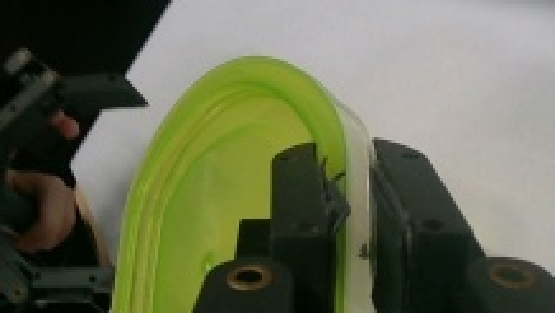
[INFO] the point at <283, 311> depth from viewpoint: 6 cm
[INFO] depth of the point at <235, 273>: 7 cm
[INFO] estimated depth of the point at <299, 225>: 8 cm
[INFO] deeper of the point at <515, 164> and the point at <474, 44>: The point at <474, 44>
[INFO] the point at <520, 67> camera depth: 19 cm
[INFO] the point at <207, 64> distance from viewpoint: 37 cm
